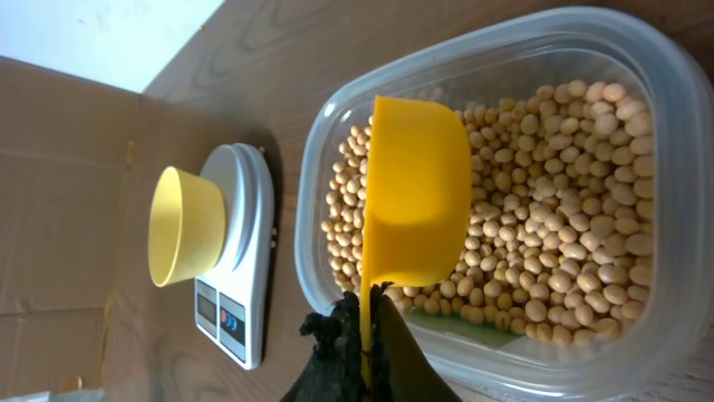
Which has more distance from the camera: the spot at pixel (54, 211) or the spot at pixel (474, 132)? spot at pixel (54, 211)
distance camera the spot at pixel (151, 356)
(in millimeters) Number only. 629
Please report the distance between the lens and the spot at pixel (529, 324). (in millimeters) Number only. 127
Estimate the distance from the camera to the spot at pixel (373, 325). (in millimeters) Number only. 80
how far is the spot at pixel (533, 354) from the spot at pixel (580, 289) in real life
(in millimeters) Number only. 27
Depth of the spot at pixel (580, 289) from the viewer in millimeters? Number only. 119
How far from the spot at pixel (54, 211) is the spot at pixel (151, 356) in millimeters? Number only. 551
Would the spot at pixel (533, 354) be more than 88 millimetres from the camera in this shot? yep
